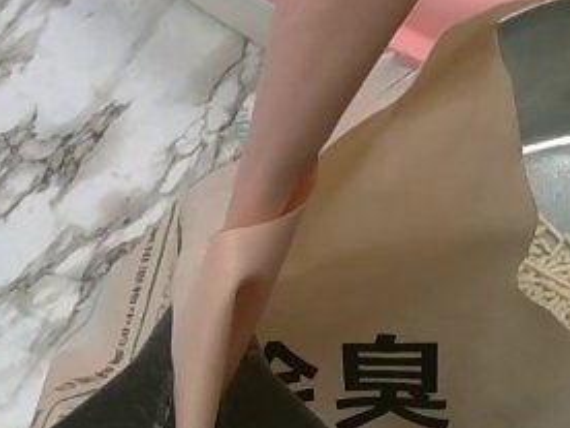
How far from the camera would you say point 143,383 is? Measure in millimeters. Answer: 102mm.
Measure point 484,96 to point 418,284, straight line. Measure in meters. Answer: 0.035m.
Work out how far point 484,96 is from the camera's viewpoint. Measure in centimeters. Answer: 13.1cm.
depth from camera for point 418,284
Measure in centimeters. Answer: 14.5cm.
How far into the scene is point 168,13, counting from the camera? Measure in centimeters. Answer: 48.3cm.
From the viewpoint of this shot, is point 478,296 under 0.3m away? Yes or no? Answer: Yes.
